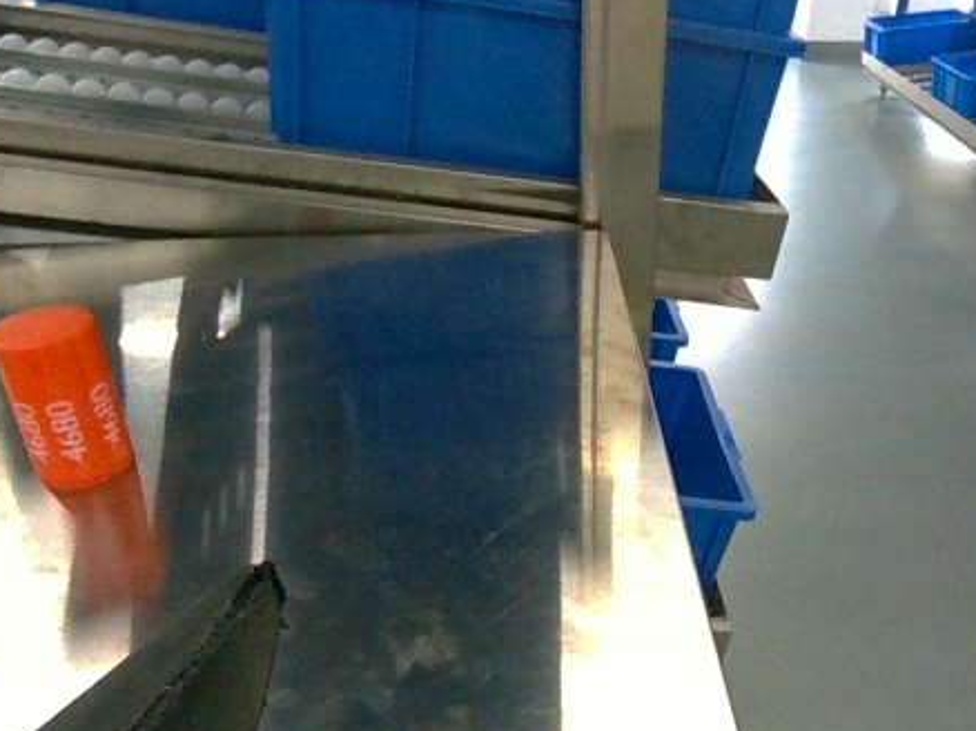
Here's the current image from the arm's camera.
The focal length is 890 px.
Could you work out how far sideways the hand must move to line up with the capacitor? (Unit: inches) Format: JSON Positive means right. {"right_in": -9.8}
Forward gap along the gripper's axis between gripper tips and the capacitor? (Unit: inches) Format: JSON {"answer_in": 11.2}
